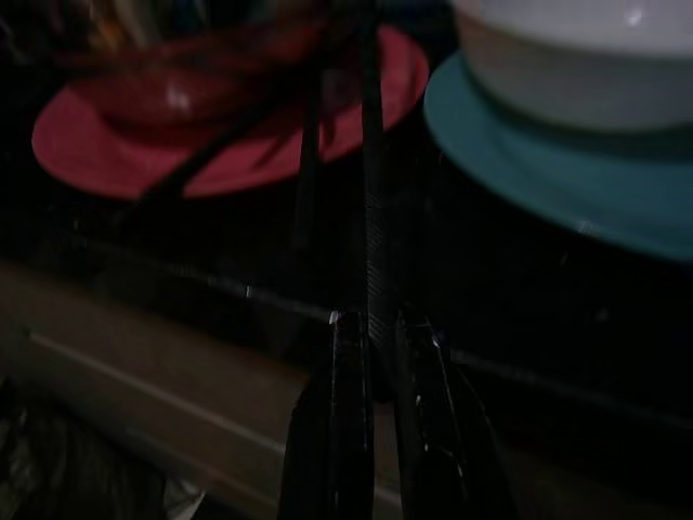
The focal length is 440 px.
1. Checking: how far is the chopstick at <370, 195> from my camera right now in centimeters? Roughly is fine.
The chopstick at <370, 195> sits 13 centimeters from the camera.
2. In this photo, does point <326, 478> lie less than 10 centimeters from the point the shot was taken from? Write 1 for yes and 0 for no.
1
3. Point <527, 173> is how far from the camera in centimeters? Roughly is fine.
Looking through the camera, point <527, 173> is about 17 centimeters away.
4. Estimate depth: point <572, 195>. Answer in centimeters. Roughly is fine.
The range from the camera to point <572, 195> is 17 centimeters.
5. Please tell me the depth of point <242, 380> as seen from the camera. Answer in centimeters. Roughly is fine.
From where the picture was taken, point <242, 380> is about 30 centimeters away.
